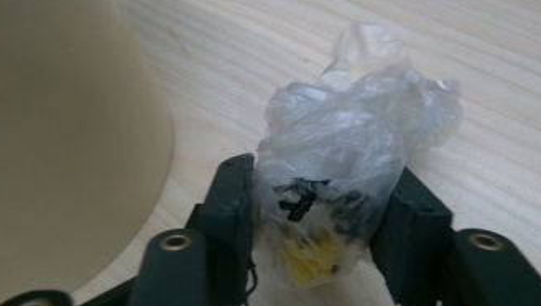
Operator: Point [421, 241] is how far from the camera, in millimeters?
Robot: 74mm
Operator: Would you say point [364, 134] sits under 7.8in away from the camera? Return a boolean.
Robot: true
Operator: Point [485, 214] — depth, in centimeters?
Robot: 13.7cm
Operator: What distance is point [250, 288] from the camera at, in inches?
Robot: 5.1in
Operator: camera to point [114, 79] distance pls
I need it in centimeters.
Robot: 10.6cm
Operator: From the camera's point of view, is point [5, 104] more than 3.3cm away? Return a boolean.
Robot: true
